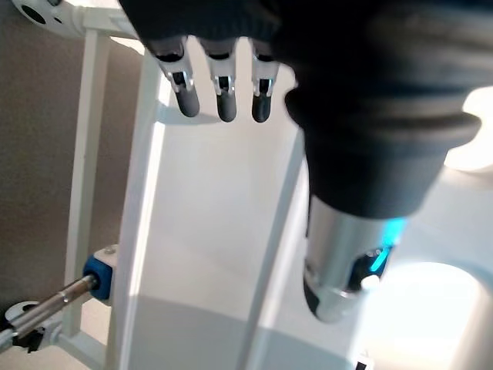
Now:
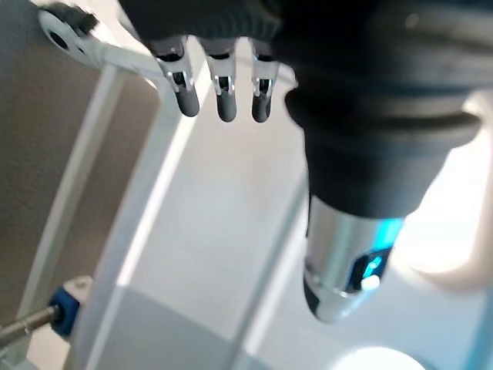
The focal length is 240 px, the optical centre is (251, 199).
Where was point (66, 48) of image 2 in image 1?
[43, 21]
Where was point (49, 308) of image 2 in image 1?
[85, 278]
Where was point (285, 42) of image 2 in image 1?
on the gripper
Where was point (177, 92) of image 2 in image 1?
on the gripper
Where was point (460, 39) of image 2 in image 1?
on the gripper
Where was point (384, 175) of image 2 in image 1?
on the gripper
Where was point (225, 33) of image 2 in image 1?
on the gripper
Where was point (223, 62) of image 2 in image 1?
on the gripper
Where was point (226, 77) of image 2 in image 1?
on the gripper
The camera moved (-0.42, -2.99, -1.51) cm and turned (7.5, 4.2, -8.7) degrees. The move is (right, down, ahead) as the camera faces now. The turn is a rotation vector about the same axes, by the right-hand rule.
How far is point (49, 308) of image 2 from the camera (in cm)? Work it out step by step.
Same point in image 1: (85, 278)
Lens distortion: small
With the camera's turn undone = (85, 278) rotated by (-7.5, -4.2, 8.7) degrees = (34, 289)
Shift in y = 289 − 308 = -19 px
Pixels from centre = 289 − 199 = 90 px
Depth = (focal length × move down − pixels from centre × move ahead) / shift = (240 × (-2.99) − 90 × (-1.51)) / (-19) = (-717.6 − (-135.9)) / (-19) = -581.7 / (-19) = 30.6 cm
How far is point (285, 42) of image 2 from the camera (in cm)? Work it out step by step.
Same point in image 1: it moves with the camera, so can't triangulate
Depth ≈ 5.5 cm
